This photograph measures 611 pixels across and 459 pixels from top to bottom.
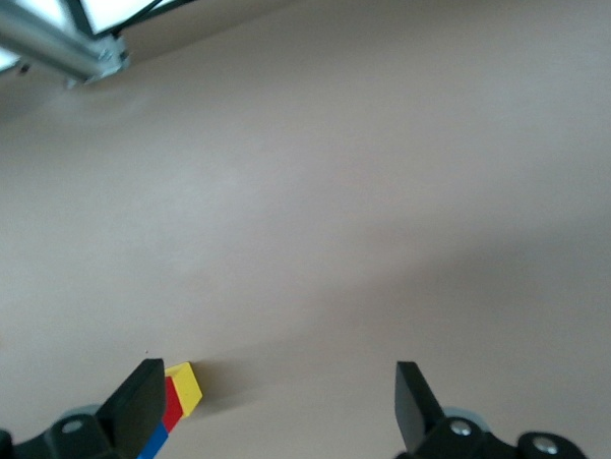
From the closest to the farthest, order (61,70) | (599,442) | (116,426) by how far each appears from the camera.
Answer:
(116,426) → (61,70) → (599,442)

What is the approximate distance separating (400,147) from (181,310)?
0.325 meters

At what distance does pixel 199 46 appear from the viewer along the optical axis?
0.452m

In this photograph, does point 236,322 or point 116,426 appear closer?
point 116,426

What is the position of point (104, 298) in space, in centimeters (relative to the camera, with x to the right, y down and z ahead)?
(-25.0, 8.6, 48.9)

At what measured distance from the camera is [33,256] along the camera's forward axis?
49.1cm

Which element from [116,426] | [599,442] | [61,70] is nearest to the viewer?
[116,426]

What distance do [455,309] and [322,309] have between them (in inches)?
6.13

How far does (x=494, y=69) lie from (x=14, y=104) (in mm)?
563

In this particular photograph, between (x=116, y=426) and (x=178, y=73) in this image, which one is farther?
(x=178, y=73)

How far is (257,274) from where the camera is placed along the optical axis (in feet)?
1.545

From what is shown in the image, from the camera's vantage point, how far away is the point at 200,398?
0.488 m

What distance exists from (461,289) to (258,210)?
253 mm

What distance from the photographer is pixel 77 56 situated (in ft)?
1.322

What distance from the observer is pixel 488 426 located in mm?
465

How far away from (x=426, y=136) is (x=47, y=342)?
530 mm

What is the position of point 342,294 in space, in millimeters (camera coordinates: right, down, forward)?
(43, 77, 465)

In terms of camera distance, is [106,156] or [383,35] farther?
[106,156]

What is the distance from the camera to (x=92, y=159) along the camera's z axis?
0.474 metres

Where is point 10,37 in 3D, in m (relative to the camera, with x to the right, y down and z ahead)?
(-0.251, -0.164, 0.336)

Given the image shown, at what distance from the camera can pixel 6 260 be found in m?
0.494

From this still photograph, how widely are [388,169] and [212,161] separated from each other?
0.205 metres

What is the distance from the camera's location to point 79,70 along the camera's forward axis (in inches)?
16.97
